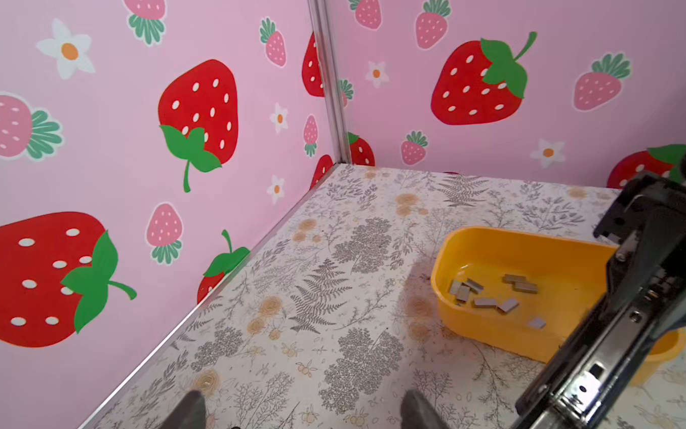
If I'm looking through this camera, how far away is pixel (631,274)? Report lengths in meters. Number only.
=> 0.241
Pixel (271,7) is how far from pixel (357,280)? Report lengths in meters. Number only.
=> 0.538
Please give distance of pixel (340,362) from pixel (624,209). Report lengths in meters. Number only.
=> 0.346
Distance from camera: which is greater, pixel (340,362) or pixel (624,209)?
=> pixel (340,362)
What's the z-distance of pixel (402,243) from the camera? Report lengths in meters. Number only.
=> 0.642
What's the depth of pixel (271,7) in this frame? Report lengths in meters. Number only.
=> 0.679
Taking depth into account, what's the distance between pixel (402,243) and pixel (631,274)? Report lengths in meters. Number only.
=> 0.409
